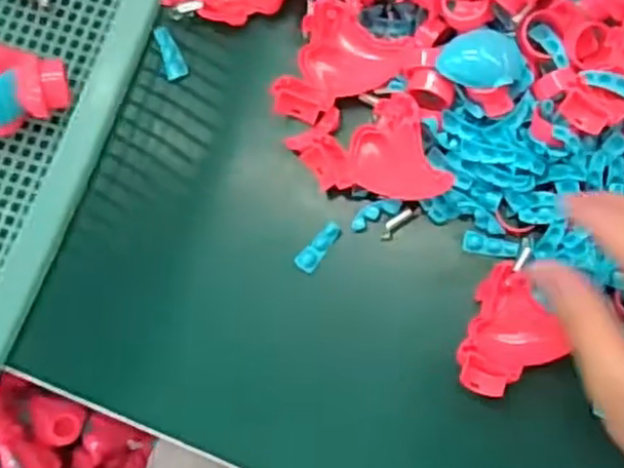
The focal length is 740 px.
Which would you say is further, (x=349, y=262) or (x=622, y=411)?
(x=349, y=262)

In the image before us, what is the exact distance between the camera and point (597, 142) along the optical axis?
36.5cm

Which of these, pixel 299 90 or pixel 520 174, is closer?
pixel 520 174

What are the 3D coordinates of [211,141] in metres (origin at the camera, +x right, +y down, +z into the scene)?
(-0.056, -0.056, 0.453)

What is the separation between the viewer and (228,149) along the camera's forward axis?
45.6 centimetres

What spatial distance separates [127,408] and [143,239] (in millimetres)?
92

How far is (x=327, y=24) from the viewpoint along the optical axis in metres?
0.408

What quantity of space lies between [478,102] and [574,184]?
2.62 inches

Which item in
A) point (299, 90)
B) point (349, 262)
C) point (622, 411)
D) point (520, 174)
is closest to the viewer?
point (622, 411)

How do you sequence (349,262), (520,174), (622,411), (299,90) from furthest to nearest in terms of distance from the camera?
1. (349,262)
2. (299,90)
3. (520,174)
4. (622,411)

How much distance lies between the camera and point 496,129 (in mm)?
380

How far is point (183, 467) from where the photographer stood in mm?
492

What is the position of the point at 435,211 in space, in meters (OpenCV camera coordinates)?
(0.067, -0.012, 0.395)

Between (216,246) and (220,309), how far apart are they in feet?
0.121

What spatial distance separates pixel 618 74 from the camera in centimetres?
35.9

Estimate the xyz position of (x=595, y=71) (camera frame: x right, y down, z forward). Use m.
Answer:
(0.145, -0.083, 0.357)

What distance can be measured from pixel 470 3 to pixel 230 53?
0.479ft

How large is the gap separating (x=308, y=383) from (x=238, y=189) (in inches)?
4.84

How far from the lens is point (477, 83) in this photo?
37.5 centimetres

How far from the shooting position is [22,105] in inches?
16.31

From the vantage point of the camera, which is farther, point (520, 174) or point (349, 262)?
point (349, 262)

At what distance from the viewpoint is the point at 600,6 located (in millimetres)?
349

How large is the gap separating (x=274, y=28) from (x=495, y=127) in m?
0.149
